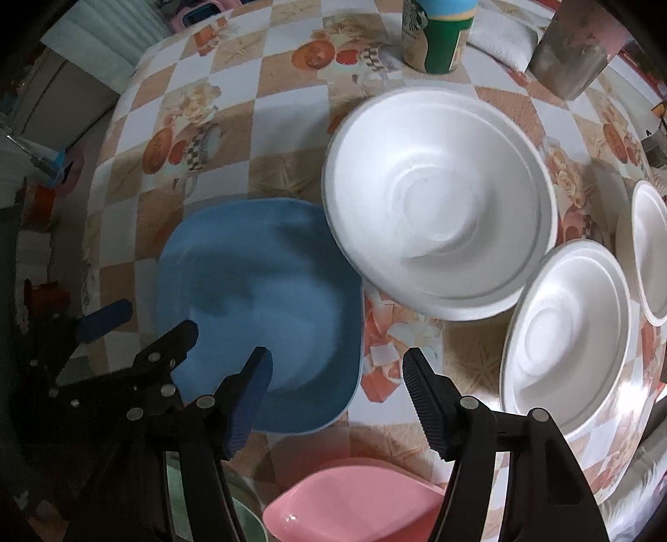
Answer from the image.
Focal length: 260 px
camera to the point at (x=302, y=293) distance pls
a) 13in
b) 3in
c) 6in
c)
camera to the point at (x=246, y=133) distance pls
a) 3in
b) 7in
b)
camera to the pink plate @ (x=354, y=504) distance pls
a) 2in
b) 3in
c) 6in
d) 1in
c)
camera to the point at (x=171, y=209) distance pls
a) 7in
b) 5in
a)
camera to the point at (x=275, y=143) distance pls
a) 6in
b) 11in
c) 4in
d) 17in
a)
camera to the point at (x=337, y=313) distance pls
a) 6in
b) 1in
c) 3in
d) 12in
a)
